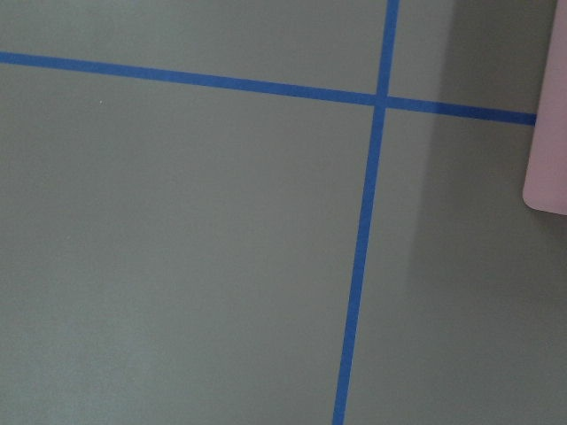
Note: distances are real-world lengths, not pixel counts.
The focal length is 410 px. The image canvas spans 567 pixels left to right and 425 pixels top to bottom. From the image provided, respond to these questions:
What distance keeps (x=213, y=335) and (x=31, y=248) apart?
0.603ft

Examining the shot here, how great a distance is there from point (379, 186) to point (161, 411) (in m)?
0.283

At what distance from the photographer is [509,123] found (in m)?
0.350

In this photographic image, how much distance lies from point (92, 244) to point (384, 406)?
299mm

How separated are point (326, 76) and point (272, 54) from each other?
5.1 centimetres

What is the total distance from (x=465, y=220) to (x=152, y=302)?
285 millimetres

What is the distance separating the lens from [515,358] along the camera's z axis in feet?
1.175

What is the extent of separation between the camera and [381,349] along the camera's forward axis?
364mm

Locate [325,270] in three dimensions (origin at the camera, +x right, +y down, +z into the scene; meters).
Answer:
(0.037, 0.049, 0.363)

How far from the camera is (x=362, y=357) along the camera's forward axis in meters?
0.365

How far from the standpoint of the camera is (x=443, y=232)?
35.7 centimetres

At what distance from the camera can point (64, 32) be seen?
36.5 cm

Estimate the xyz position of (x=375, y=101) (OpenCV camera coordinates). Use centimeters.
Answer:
(7.8, -9.8, 35.5)

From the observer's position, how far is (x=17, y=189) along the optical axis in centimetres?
37.3

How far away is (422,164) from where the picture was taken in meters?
0.355

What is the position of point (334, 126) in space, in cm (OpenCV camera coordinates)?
(4.4, -7.7, 35.7)

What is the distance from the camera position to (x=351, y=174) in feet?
1.176

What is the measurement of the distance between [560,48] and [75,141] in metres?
0.409
